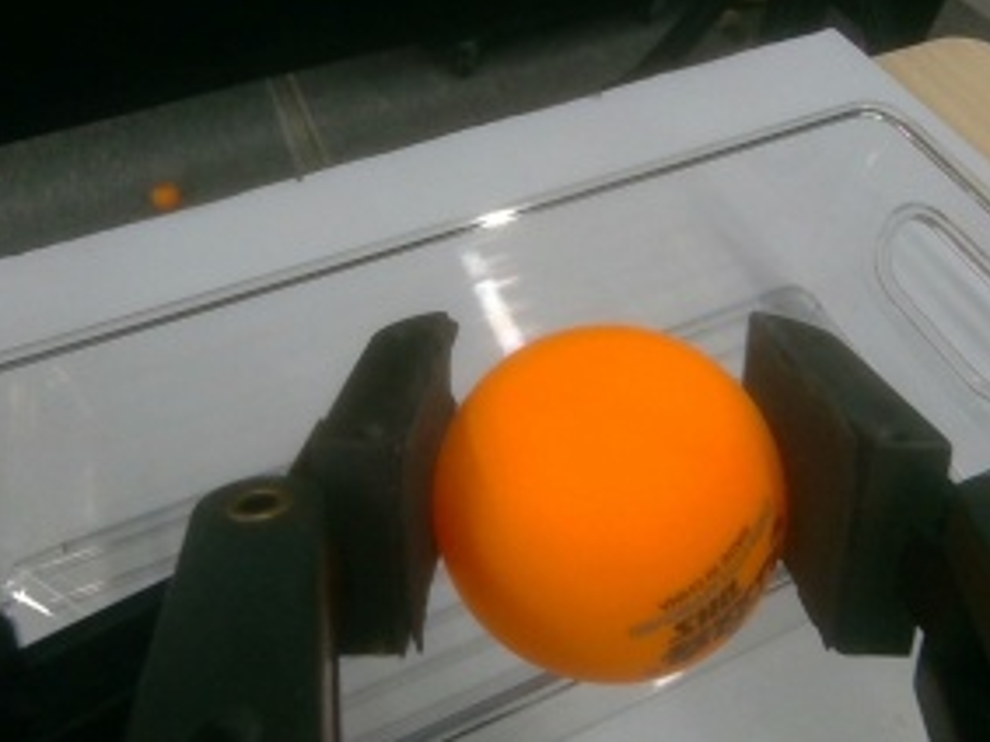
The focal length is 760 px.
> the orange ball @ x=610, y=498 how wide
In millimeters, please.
approx. 38 mm
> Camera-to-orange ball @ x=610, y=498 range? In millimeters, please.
approx. 76 mm
